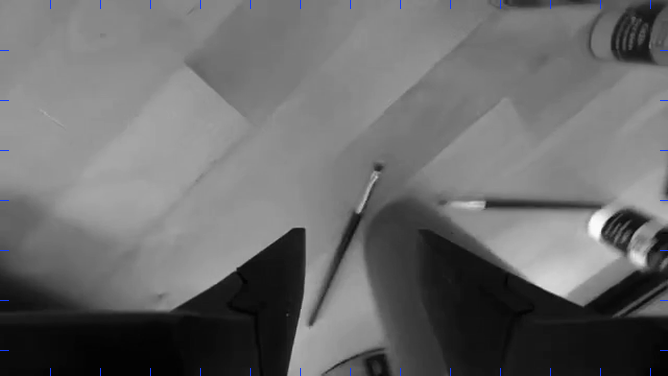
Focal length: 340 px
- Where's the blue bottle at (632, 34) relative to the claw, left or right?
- Right.
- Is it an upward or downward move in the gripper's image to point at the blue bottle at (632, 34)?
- Up.
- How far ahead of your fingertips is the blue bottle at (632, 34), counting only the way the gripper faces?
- Approximately 10.0 cm.
